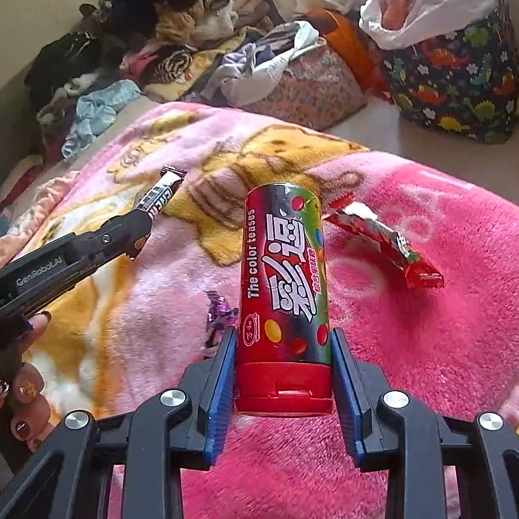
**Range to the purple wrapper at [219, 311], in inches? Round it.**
8 inches.

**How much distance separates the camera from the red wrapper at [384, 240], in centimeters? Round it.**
20 centimeters.

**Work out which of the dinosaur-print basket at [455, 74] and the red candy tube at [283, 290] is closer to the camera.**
The red candy tube.

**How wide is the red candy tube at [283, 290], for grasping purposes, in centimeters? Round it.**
3 centimeters.

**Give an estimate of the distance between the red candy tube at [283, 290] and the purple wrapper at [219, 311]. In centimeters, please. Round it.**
10 centimeters.

